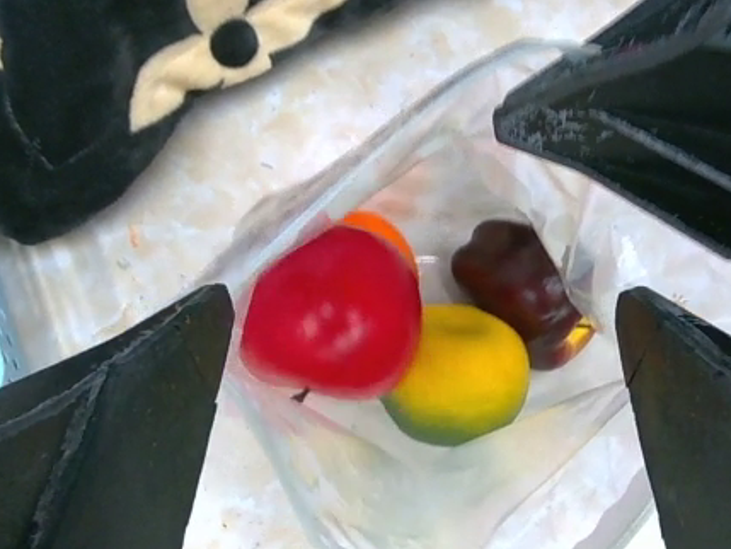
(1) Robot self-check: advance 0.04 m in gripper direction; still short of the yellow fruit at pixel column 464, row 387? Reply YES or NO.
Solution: YES
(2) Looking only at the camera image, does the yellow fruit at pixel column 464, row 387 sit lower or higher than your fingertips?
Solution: In the camera image, the yellow fruit at pixel column 464, row 387 appears lower than the fingertips.
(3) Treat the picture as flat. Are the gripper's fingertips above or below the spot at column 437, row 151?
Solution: In the picture, the gripper's fingertips are below the spot at column 437, row 151.
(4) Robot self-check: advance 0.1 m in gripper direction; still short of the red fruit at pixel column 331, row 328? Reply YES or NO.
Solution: NO
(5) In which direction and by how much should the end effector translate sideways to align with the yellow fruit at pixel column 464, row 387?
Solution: Approximately 1.8 cm to the right.
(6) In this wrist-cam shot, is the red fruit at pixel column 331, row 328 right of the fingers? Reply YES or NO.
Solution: NO
